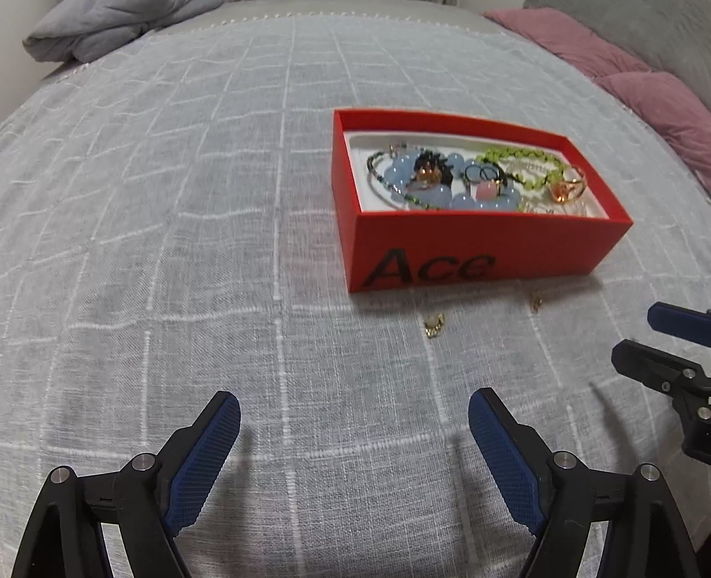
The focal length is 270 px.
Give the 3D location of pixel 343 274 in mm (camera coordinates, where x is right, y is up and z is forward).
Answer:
(-6, 12, 170)

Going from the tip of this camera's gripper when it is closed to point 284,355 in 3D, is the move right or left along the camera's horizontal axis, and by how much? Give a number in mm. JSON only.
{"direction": "left", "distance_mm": 32}

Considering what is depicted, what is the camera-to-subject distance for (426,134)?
7.10 inches

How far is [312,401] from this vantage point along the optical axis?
13.4 centimetres

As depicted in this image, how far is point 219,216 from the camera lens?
0.18m

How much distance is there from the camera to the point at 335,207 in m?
0.19

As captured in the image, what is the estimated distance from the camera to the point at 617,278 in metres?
0.19

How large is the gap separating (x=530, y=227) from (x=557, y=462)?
108mm

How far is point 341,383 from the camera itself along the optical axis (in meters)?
0.14

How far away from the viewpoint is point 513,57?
475 mm

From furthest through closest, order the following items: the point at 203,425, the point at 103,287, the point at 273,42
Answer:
1. the point at 273,42
2. the point at 103,287
3. the point at 203,425

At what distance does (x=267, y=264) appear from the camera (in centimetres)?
16.7

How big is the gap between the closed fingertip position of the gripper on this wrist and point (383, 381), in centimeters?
1.8

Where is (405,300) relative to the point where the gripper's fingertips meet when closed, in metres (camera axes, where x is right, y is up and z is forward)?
(0.027, 0.033, 0.035)

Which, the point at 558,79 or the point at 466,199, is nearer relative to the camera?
the point at 466,199

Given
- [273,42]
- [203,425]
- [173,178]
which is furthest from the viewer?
[273,42]

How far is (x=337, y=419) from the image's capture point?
13.1 centimetres

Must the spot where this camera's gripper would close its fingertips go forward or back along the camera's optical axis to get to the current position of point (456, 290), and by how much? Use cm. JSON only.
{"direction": "forward", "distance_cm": 3.9}

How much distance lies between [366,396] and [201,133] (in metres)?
0.25

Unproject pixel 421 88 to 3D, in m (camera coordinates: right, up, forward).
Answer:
(0.077, 0.242, 0.311)

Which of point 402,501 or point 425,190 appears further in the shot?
point 425,190

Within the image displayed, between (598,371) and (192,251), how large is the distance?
0.819ft

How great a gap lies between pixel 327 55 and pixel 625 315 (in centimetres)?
46.0

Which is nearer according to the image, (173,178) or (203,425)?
(203,425)

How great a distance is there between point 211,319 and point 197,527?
0.326 feet

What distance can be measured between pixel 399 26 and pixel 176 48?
18.54 inches

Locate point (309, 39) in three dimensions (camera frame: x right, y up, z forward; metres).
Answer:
(-0.076, 0.431, 0.408)
